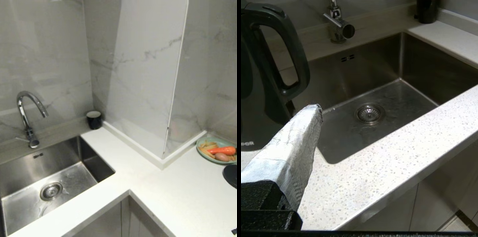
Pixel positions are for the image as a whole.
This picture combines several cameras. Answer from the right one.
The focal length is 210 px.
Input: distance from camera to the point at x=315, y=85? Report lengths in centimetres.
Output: approx. 73.4cm
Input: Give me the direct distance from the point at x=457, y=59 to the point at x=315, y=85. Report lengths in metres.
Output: approx. 0.465m
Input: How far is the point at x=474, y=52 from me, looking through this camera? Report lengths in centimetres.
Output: approx. 61.7cm
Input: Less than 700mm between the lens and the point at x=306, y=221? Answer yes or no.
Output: yes
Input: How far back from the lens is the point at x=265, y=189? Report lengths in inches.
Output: approx. 3.0in
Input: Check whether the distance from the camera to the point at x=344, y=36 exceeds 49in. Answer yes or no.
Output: no
